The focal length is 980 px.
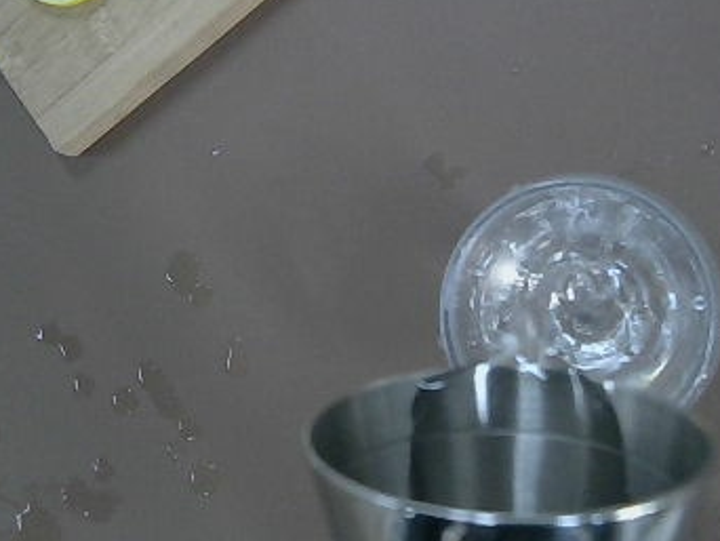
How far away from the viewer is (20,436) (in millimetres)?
480

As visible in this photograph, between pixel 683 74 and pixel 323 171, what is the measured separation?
0.162 m

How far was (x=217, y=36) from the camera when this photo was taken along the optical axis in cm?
45.4

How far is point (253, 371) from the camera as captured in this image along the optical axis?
450mm

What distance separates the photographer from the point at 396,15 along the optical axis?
1.433ft

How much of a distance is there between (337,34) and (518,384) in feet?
0.809

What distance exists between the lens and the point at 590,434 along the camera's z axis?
0.801ft

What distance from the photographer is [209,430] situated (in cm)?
45.5

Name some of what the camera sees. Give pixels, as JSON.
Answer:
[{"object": "glass", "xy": [586, 291]}]

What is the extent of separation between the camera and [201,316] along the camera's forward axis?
1.501 feet

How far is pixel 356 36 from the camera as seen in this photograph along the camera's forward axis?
44.2 centimetres

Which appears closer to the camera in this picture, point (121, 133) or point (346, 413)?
point (346, 413)

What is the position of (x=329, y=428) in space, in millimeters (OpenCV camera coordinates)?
(-7, 37, 234)

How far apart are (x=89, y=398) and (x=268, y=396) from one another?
8.9 centimetres

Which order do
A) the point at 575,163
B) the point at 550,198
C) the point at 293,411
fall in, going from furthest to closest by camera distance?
1. the point at 293,411
2. the point at 575,163
3. the point at 550,198

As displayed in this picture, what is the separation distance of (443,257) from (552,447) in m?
0.191

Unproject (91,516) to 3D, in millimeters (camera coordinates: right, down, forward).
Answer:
(-125, 115, 469)

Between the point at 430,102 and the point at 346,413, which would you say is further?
the point at 430,102
